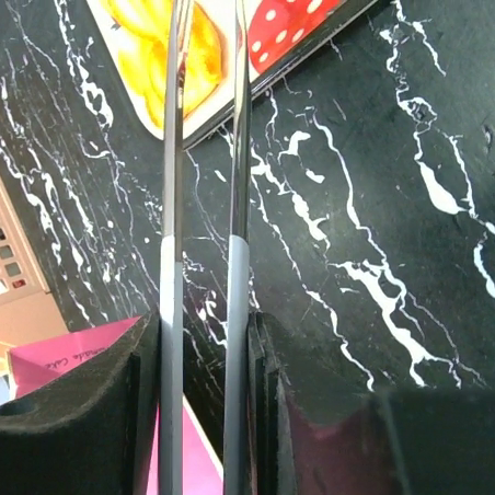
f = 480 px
<question>In which direction and by how much should the end effector translate sideways to align with the white strawberry-print tray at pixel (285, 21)? In metres, please.</question>
<answer>Right: 0.036 metres.</answer>
<question>With 0.3 metres more along my pointing direction, would I still be short of the white strawberry-print tray? (Y/N)</question>
<answer>N.</answer>
